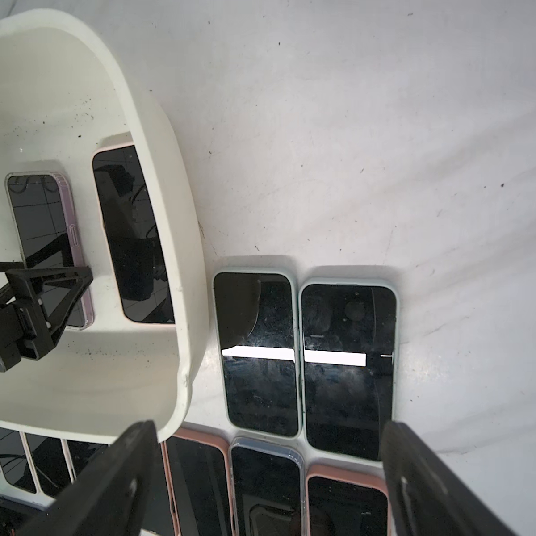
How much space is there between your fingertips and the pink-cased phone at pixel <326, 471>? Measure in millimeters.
roughly 220 millimeters
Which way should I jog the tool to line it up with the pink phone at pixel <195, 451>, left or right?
left
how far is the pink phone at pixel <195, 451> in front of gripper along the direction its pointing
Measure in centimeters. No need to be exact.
roughly 13 centimeters
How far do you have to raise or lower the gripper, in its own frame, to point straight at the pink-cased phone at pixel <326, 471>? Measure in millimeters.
down 187 millimeters
